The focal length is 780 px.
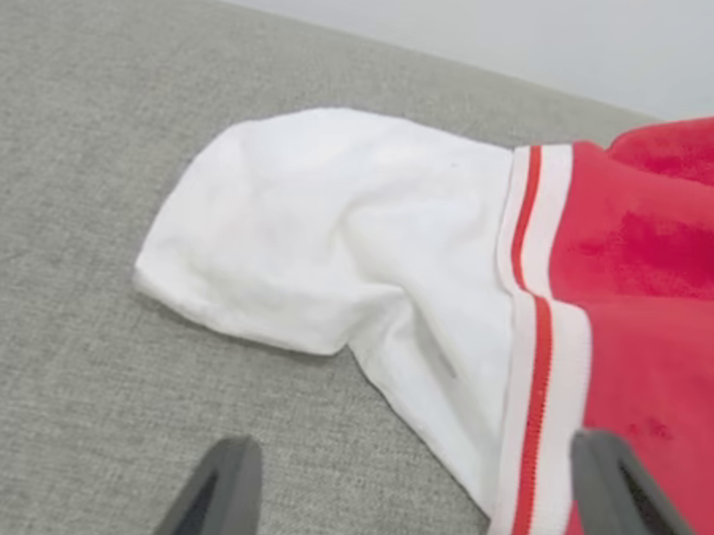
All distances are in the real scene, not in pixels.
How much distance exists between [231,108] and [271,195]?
0.336 feet

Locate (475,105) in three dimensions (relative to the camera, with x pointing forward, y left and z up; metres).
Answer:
(0.347, -0.052, 0.070)

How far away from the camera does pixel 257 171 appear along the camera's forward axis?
21.7 cm

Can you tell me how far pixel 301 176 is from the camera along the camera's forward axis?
219 millimetres

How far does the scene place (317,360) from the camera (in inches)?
7.94

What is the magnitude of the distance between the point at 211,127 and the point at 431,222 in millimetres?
106

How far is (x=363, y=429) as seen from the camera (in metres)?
0.19

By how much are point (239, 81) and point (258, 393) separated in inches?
6.71

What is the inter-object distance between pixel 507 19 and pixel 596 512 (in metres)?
0.51

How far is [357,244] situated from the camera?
20.8 cm

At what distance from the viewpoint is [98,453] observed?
0.17m

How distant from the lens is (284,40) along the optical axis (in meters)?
0.37

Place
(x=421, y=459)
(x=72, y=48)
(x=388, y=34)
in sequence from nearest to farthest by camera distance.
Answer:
(x=421, y=459) < (x=72, y=48) < (x=388, y=34)

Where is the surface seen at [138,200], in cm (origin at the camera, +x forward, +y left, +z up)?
(24.4, 6.6, 1.9)

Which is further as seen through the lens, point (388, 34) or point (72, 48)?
point (388, 34)

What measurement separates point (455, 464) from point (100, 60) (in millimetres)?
225

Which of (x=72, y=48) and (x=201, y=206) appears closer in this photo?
(x=201, y=206)

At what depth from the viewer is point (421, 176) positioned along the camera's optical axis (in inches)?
9.21

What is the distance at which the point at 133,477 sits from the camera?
6.63 inches

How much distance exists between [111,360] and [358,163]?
8.8cm

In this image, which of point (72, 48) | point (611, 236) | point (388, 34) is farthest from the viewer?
point (388, 34)

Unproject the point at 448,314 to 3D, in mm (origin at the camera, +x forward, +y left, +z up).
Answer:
(192, -22, -12)

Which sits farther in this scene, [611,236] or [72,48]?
[72,48]
